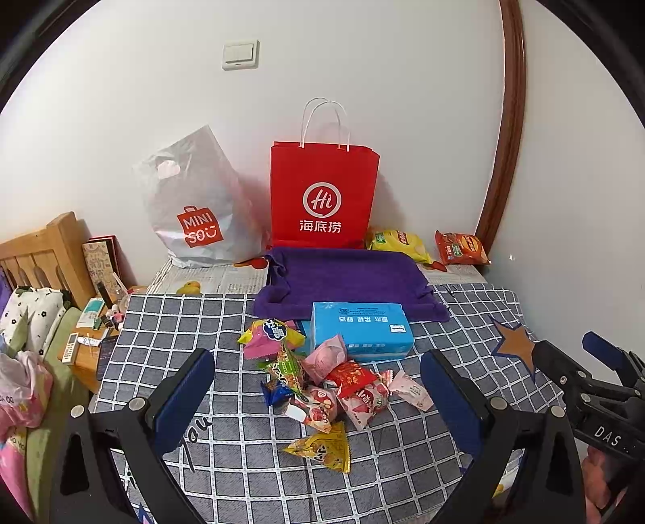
**Distance from pixel (279, 105) to pixel (288, 338)? (in inches)**
20.7 inches.

**Camera distance of pixel (288, 338)? (in inches)**
13.7 inches.

**I need the actual distance from pixel (315, 158) to pixel (370, 269), not the on-screen one. (in inches)**
11.1 inches.

**How far from the camera would you say pixel (464, 107) is? (in inches)**
19.3 inches.

**what depth is pixel (315, 158) at
(in inches)**
18.3 inches.

**Pixel (508, 348) and pixel (328, 145): which one is nearer to the camera?**
Pixel (508, 348).

**Pixel (328, 145) and pixel (464, 107): distance? (in inches)**
17.4 inches.

